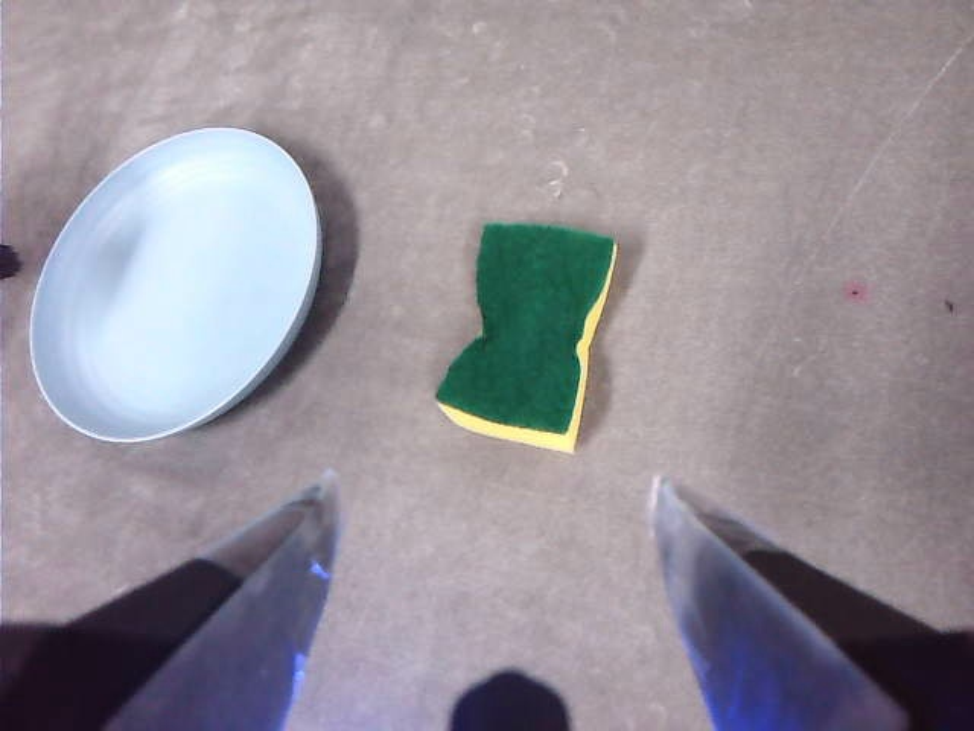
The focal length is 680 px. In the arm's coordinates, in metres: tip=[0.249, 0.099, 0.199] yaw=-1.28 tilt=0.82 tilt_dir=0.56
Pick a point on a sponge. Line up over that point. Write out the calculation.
Sponge: pixel (512, 387)
Going straight down, the gripper lands at: (612, 590)
Gap right in the picture ≈ -0.036 m
Gap up in the picture ≈ 0.084 m
Picture right, in the arm's axes = (cos(yaw), sin(yaw)) = (cos(-1.28), sin(-1.28)) = (0.287, -0.958)
Picture up, in the arm's axes = (-sin(yaw), cos(yaw)) = (0.958, 0.287)
Move = gap right × picture right + gap up × picture up = -0.036 × (0.287, -0.958) + 0.084 × (0.958, 0.287) = (0.070, 0.059) m
Target = tip + move = (0.249, 0.099) + (0.070, 0.059) = (0.319, 0.158) m
Distance to move = √(0.070² + 0.059²) = 0.092 m
Lined up before moving (within 0.02 m)? 0.092 ≥ 0.02, so no
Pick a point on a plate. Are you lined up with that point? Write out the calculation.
Plate: pixel (177, 285)
Going straight down, the gripper lands at: (612, 590)
Gap right in the picture ≈ -0.254 m
Gap up in the picture ≈ 0.183 m
Picture right, in the arm's axes = (cos(yaw), sin(yaw)) = (cos(-1.28), sin(-1.28)) = (0.287, -0.958)
Picture up, in the arm's axes = (-sin(yaw), cos(yaw)) = (0.958, 0.287)
Move = gap right × picture right + gap up × picture up = -0.254 × (0.287, -0.958) + 0.183 × (0.958, 0.287) = (0.102, 0.296) m
Target = tip + move = (0.249, 0.099) + (0.102, 0.296) = (0.351, 0.395) m
Distance to move = √(0.102² + 0.296²) = 0.313 m
Lined up (within 0.02 m)? 0.313 ≥ 0.02, so no
